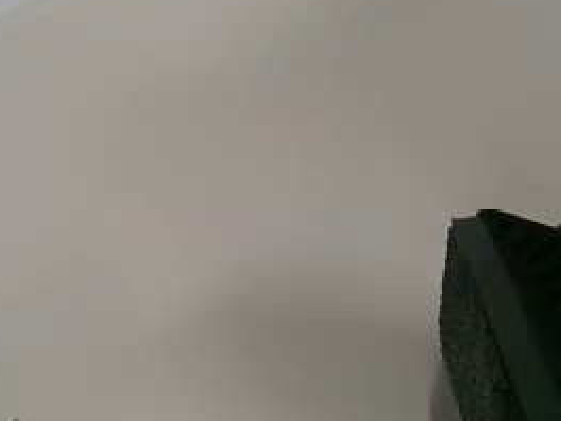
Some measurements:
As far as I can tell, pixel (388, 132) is 424 millimetres from the camera.
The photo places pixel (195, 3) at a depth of 470 millimetres.
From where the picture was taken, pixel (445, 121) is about 425 millimetres away.
